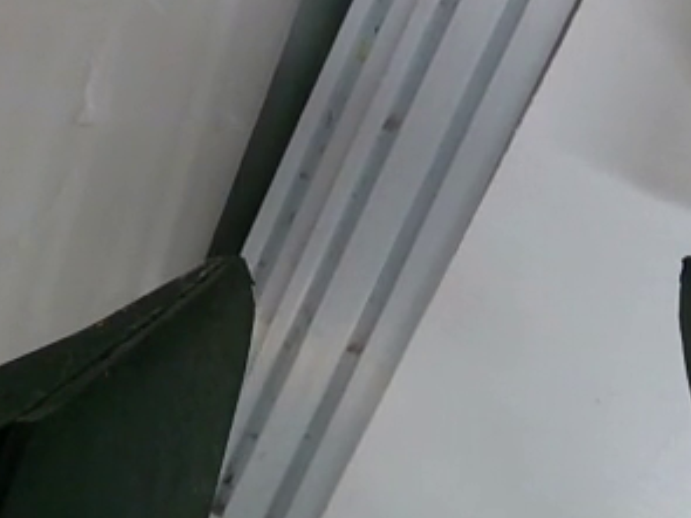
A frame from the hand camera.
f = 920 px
**Would you say the spot at (22, 516) is behind the spot at (125, 472), depth-wise, from the camera's view? Yes or no?**
No.

**Please tell me the depth of the spot at (216, 200) as seen from the camera. No need to be exact. Use a full sentence.**
The distance from the camera to the spot at (216, 200) is 50 cm.

**Kindly provide the distance between the spot at (111, 416) and the spot at (216, 200). No need to be exact. Use a full sentence.**
Taking depth into account, the spot at (111, 416) and the spot at (216, 200) are 40 cm apart.

**Could you estimate how far the spot at (111, 474) is from the camera? No need to be exact. Tell me briefly.**
The depth at the spot at (111, 474) is 10 cm.

**Tell me the distance from the viewpoint to the spot at (71, 397). No need to be exact. Use a full sentence.**
From where the picture was taken, the spot at (71, 397) is about 10 cm away.

**Is the spot at (350, 488) nearer than 70 cm to the camera or not? Yes or no?**
Yes.

**Please tell me the depth of the spot at (111, 416) as seen from the camera. No need to be exact. Tell me briefly.**
The depth at the spot at (111, 416) is 10 cm.

